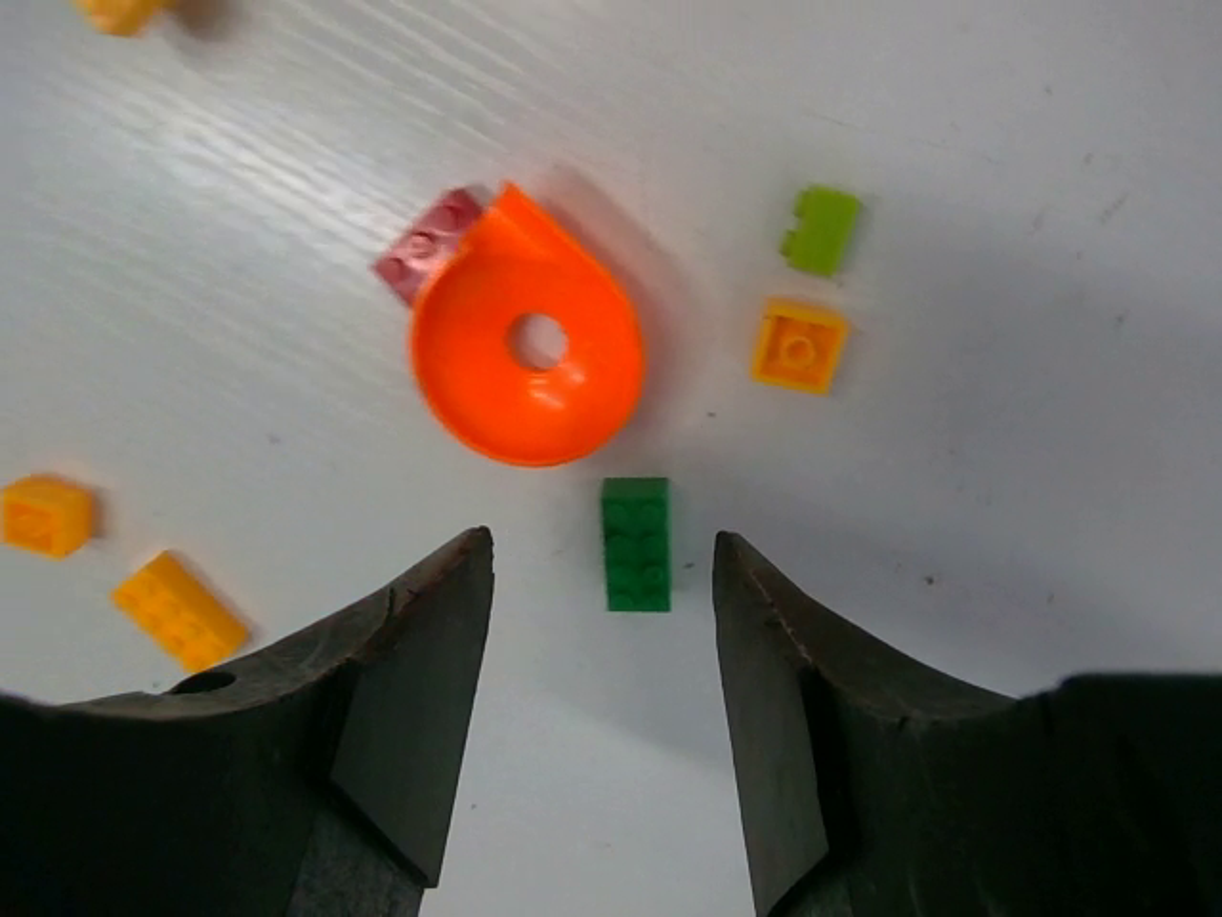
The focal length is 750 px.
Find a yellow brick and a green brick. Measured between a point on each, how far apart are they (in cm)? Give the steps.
Yellow brick: pixel (799, 344), depth ≈ 15.4 cm
Green brick: pixel (634, 505), depth ≈ 17.0 cm
Offset in the image plane ≈ 4.8 cm
Depth offset = 17.0 - 15.4 = 1.6 cm
Straight-line distance = √(offset in the image plane² + depth offset²) = √(4.8² + 1.6²) = 5.1 cm
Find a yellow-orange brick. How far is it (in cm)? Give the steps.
Location: (167, 602)
Edges: (156, 640), (205, 589)
Span in the image = √((205 - 156)² + (640 - 589)²) = 71 px
Real span ≈ 1.8 cm
Depth = focal length · real span / span in the image = 750 · 1.8 / 71 = 19.0 cm
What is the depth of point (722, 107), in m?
0.144
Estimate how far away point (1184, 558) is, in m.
0.173
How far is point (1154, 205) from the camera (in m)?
0.144
